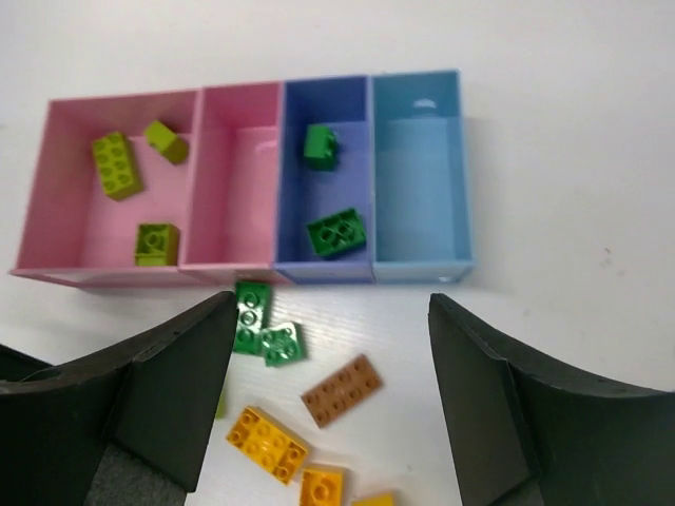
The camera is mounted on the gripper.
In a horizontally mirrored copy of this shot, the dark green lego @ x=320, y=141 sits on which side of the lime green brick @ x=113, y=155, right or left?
Left.
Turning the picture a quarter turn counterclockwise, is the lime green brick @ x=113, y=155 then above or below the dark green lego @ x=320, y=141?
Below.
